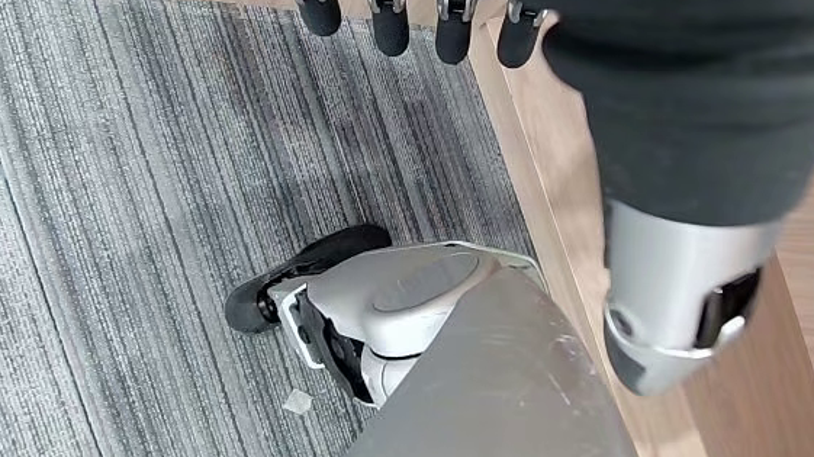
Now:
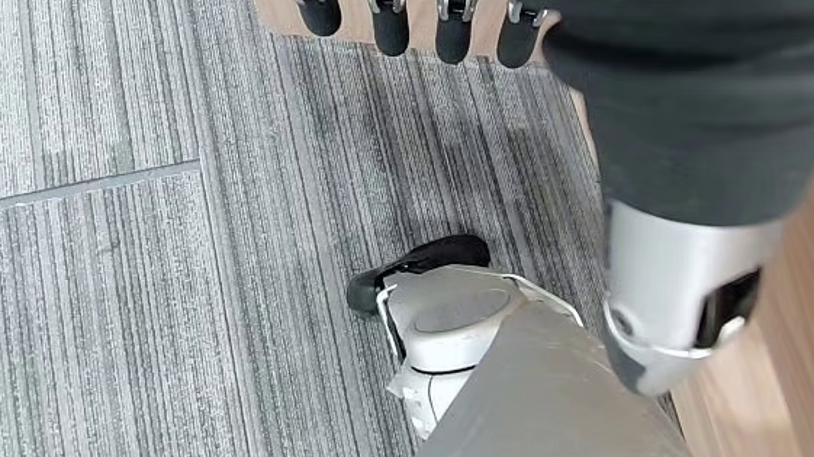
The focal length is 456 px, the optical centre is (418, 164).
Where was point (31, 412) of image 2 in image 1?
out of view
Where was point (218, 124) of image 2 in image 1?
[23, 113]
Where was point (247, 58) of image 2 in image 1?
[57, 22]
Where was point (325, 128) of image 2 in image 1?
[179, 111]
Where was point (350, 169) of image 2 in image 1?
[217, 160]
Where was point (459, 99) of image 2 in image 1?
[348, 69]
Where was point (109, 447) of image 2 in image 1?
out of view
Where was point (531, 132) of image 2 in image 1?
[430, 104]
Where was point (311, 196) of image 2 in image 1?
[167, 198]
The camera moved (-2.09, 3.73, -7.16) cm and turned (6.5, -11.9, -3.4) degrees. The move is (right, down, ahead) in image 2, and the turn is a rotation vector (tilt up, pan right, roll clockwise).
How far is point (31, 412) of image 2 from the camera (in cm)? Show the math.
Same point in image 1: out of view, so can't triangulate
Estimated depth ≈ 49.1 cm
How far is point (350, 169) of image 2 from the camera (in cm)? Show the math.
Same point in image 1: (217, 160)
Lens distortion: small
With the camera's turn undone = (217, 160) rotated by (-6.5, 11.9, 3.4) degrees = (321, 202)
Disparity in y = 202 - 169 = 33 px
Pixels from centre = 202 - 164 = 38 px
Depth = (focal length · move down - pixels from centre · move ahead) / disparity = (456 · 3.73 - 38 · (-7.16)) / 33 = (1700.88 - (-272.08)) / 33 = 1972.96 / 33 = 59.8 cm
